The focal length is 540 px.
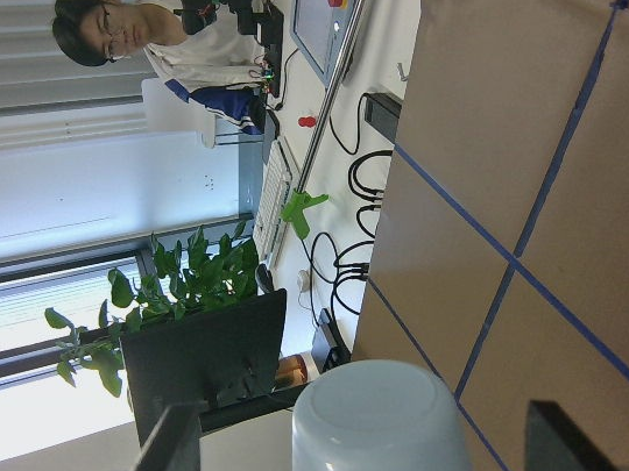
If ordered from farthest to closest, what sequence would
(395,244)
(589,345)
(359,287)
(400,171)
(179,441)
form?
(359,287)
(395,244)
(400,171)
(589,345)
(179,441)

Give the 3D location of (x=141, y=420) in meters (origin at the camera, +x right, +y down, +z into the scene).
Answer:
(-0.358, 0.383, 1.135)

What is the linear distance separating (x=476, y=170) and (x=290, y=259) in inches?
35.22

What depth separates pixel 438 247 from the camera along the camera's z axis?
0.664 meters

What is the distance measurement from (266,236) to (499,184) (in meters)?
1.009

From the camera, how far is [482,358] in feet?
2.060

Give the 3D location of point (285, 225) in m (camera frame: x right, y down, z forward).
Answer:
(-0.074, -0.027, 1.400)

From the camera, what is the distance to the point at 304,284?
4.367 ft

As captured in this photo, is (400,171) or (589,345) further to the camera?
(400,171)

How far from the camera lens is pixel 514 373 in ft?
1.912

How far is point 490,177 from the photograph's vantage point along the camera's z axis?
55.3 centimetres

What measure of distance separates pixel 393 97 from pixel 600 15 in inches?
16.80

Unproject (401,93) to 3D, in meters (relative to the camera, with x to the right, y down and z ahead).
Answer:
(0.129, -0.212, 0.803)

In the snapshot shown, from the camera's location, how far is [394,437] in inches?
6.25

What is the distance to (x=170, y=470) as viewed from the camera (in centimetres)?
12.0

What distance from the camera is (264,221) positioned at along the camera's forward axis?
148.7cm

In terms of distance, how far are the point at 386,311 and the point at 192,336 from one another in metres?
0.389

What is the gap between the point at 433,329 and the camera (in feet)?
2.331

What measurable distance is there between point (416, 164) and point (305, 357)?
2.929 feet

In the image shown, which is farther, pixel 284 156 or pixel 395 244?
pixel 284 156

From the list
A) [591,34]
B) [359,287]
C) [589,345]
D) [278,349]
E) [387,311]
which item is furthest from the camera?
[278,349]

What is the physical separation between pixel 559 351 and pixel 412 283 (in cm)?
24.7

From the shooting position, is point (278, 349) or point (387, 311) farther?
point (278, 349)
